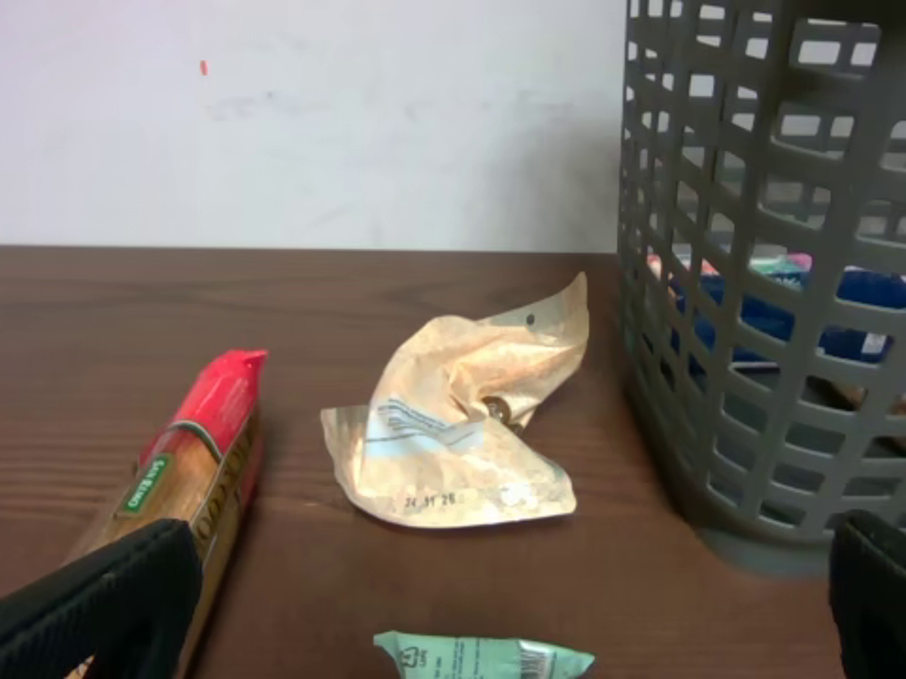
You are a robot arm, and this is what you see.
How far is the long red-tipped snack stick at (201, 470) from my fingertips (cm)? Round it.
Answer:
21cm
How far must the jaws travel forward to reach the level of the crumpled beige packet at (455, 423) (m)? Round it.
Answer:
0.20m
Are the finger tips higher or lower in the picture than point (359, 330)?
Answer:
lower
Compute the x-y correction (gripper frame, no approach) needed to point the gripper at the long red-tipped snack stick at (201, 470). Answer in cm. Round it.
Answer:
left: 12cm / down: 9cm
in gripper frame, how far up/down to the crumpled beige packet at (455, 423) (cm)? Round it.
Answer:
down: 11cm
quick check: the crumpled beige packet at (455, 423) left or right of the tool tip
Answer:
left
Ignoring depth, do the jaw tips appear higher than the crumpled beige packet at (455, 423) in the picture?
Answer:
no
